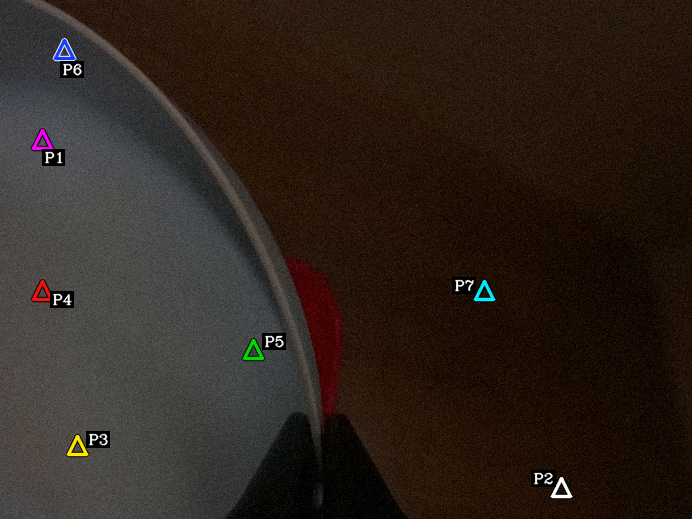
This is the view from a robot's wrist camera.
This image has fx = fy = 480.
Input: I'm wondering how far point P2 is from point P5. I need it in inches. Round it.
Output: 20 inches.
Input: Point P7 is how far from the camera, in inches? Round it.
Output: 20 inches.
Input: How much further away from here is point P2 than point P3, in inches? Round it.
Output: 15 inches.
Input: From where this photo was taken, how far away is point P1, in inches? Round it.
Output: 4 inches.
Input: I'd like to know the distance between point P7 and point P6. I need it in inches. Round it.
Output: 19 inches.
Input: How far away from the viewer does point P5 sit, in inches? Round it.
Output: 4 inches.
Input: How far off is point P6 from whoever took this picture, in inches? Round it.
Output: 4 inches.
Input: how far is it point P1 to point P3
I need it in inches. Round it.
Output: 3 inches.
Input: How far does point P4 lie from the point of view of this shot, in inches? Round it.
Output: 4 inches.
